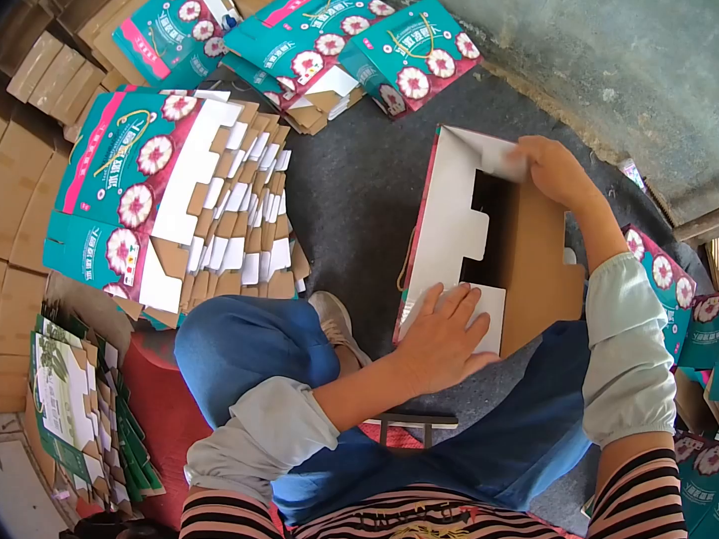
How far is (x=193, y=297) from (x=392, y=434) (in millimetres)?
531

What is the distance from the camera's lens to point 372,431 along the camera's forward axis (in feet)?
2.131

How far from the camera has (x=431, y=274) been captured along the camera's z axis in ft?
1.259

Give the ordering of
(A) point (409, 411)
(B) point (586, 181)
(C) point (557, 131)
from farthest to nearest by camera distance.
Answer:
(C) point (557, 131) → (A) point (409, 411) → (B) point (586, 181)

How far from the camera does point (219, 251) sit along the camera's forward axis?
1.932 ft

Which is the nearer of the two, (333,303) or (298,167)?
(333,303)

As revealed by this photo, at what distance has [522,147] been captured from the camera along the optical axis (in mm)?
326

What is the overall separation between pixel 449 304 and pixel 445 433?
46.0 cm

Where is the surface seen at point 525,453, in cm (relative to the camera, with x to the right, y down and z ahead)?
(20.1, 23.5, 29.4)

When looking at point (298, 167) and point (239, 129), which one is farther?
point (298, 167)

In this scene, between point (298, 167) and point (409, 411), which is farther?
point (298, 167)

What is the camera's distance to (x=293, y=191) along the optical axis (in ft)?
2.635

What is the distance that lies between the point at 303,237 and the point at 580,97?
922mm

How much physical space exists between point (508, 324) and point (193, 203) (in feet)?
1.920

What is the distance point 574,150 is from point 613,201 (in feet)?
0.665

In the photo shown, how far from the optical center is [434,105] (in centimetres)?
80.5

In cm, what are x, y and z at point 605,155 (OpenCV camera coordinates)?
(76.2, -37.1, 68.6)

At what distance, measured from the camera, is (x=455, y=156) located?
0.412m

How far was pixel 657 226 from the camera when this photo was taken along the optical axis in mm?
593

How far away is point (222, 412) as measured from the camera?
0.934 ft

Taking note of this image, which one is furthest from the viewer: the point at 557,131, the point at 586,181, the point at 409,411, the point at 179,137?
the point at 557,131

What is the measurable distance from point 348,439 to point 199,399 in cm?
20.4

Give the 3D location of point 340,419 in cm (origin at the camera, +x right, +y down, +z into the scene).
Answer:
(-2.2, 14.8, 27.9)
